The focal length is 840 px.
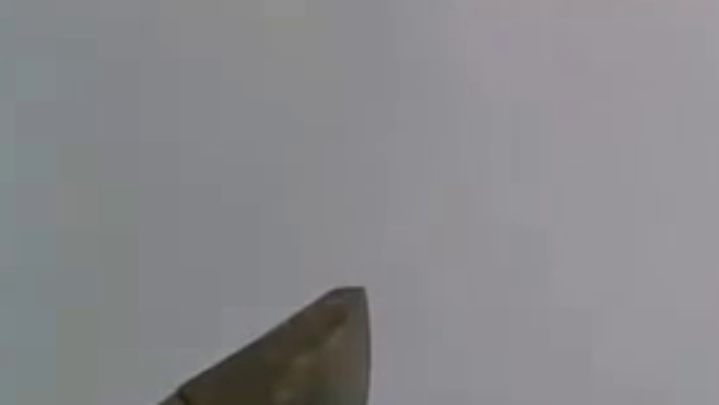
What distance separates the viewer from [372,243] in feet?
1.05

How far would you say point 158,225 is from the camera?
0.34 m

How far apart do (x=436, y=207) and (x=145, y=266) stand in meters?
0.11

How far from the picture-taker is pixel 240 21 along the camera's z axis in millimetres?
389

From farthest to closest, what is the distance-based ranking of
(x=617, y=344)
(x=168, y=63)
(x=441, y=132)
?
(x=168, y=63) > (x=441, y=132) > (x=617, y=344)

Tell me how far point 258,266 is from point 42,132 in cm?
12.0

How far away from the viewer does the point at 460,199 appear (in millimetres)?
324

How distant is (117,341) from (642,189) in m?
0.20

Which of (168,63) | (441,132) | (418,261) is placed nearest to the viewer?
(418,261)

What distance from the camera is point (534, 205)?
1.045 feet

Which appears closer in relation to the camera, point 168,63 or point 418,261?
point 418,261

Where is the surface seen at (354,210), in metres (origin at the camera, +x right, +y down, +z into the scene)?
(-0.001, 0.003, 0.330)

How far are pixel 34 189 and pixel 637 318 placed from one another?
0.24 meters

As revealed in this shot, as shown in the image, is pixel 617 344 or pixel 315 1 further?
pixel 315 1

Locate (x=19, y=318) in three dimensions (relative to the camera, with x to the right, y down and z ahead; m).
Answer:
(-0.124, 0.043, 0.329)

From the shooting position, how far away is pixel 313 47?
1.229ft

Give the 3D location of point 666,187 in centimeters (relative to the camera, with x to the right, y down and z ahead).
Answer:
(12.0, -0.6, 31.3)

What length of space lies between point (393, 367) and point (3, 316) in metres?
0.15

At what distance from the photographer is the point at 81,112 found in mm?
376

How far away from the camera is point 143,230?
0.34m

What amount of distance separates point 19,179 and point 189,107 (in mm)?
74

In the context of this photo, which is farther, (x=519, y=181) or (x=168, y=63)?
(x=168, y=63)

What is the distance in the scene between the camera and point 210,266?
12.88 inches
